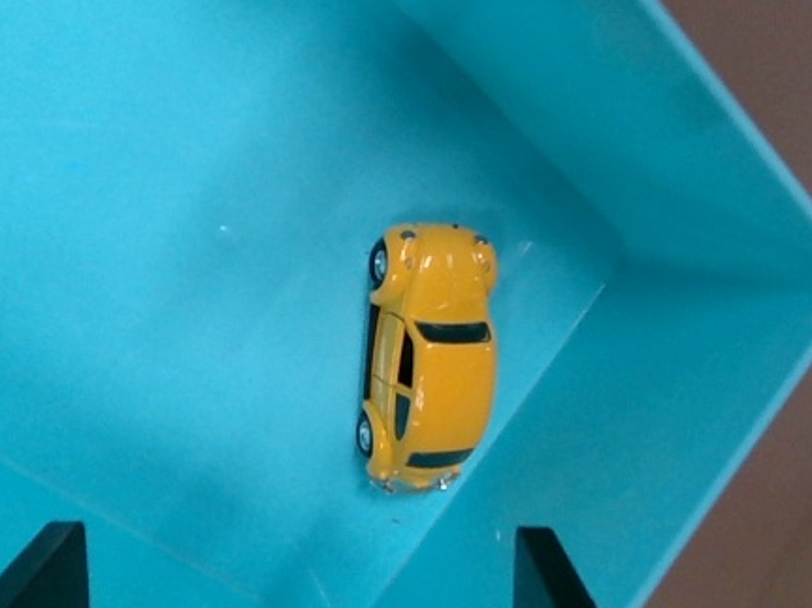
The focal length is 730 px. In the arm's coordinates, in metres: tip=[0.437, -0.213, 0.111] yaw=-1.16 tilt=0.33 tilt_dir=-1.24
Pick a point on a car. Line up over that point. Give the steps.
Car: pixel (428, 356)
Spot straight below the gripper: (222, 394)
Error right in the picture ~ 0.069 m
Error up in the picture ~ 0.017 m
Picture right, in the arm's axes = (cos(yaw), sin(yaw)) = (cos(-1.16), sin(-1.16)) = (0.399, -0.917)
Picture up, in the arm's axes = (-sin(yaw), cos(yaw)) = (0.917, 0.399)
Move = error right * picture right + error up * picture up = 0.069 * (0.399, -0.917) + 0.017 * (0.917, 0.399) = (0.043, -0.056) m
Target = tip + move = (0.437, -0.213) + (0.043, -0.056) = (0.480, -0.269) m
Distance to move = sqrt(0.043**2 + (-0.056)**2) = 0.071 m
Already lined up (within 0.02 m)? 0.071 >= 0.02, so no
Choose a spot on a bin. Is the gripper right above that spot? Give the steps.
Bin: pixel (692, 144)
Spot straight below the gripper: (222, 394)
Error right in the picture ~ 0.147 m
Error up in the picture ~ 0.091 m
Picture right, in the arm's axes = (cos(yaw), sin(yaw)) = (cos(-1.16), sin(-1.16)) = (0.399, -0.917)
Picture up, in the arm's axes = (-sin(yaw), cos(yaw)) = (0.917, 0.399)
Move = error right * picture right + error up * picture up = 0.147 * (0.399, -0.917) + 0.091 * (0.917, 0.399) = (0.142, -0.098) m
Target = tip + move = (0.437, -0.213) + (0.142, -0.098) = (0.579, -0.311) m
Distance to move = sqrt(0.142**2 + (-0.098)**2) = 0.173 m
Lined up (within 0.02 m)? 0.173 >= 0.02, so no
